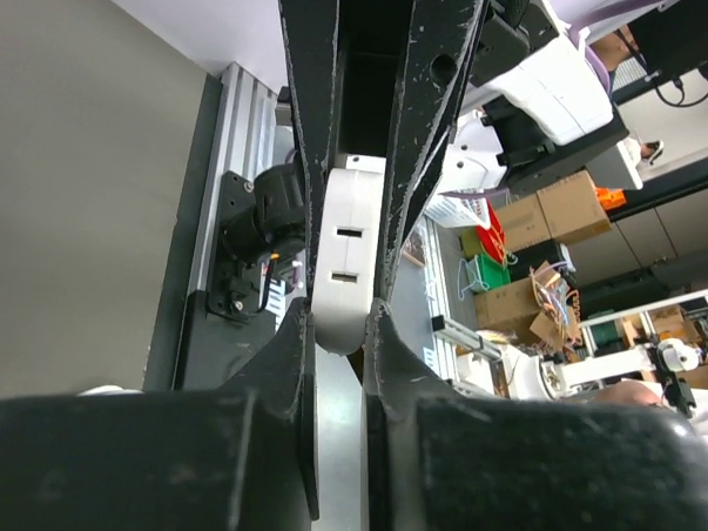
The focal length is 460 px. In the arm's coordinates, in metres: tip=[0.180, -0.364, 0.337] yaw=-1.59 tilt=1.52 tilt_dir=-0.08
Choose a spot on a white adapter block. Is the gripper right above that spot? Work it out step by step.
White adapter block: at (346, 257)
Spot straight below the gripper: (19, 453)
Error right in the image ≈ -0.017 m (measured in the arm's xy plane; from this camera angle, the point appears right of the landing spot)
Error up in the image ≈ 0.003 m
Image right, in the arm's axes = (cos(yaw), sin(yaw)) = (cos(-1.59), sin(-1.59)) = (-0.019, -1.000)
Image up, in the arm's axes = (-sin(yaw), cos(yaw)) = (1.000, -0.019)
Move = error right × image right + error up × image up = -0.017 × (-0.019, -1.000) + 0.003 × (1.000, -0.019) = (0.003, 0.017) m
Target = tip + move = (0.180, -0.364) + (0.003, 0.017) = (0.183, -0.347) m
Distance to move = √(0.003² + 0.017²) = 0.017 m
Lined up (within 0.02 m)? 0.017 < 0.02, so yes
